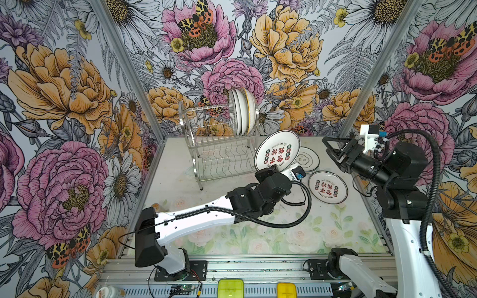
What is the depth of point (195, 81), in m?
0.985
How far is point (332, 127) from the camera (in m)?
1.229
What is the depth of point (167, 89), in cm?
101.5
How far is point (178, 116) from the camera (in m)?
1.140
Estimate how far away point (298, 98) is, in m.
1.061
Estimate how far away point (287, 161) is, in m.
0.663
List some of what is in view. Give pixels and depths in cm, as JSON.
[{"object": "black striped rim plate", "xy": [234, 104], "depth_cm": 72.3}, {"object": "chrome wire dish rack", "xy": [204, 111], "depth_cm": 112.6}, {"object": "floral patterned white plate", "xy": [324, 185], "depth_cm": 100.8}]
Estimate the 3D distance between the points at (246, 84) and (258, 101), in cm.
12.4
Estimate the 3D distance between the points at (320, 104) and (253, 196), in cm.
81.7
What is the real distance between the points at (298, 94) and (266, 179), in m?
0.737
